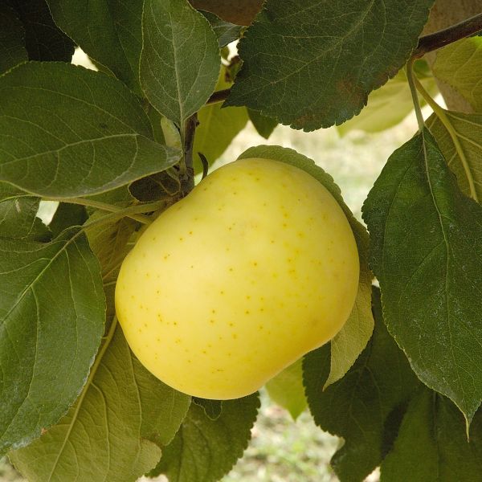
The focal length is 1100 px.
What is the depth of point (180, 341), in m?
0.321
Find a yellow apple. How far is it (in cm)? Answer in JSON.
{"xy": [238, 279], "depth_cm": 31.5}
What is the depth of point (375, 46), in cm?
33.1
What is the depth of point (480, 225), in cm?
34.3
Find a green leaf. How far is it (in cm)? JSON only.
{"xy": [363, 300], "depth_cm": 36.5}
